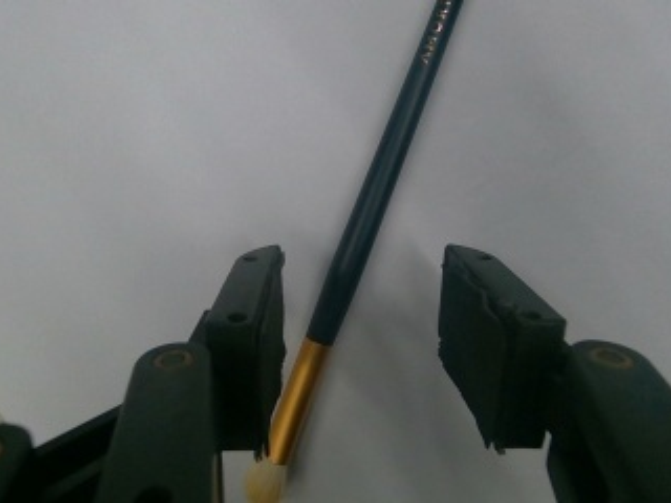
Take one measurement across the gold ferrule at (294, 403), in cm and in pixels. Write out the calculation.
Real span ≈ 3.4 cm
Endpoints: (274, 461), (316, 345)
Apparent span = √((316 − 274)² + (461 − 345)²) = 123 px
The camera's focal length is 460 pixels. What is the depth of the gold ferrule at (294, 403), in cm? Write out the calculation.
Distance from the camera = focal length × real span / apparent span = 460 × 3.4 / 123 = 12.7 cm
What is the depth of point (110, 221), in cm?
12.1
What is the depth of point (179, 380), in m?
0.06
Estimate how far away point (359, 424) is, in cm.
12.1
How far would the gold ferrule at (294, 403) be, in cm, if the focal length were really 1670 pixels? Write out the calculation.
Distance from the camera = focal length × real span / apparent span = 1670 × 3.4 / 123 = 46.2 cm
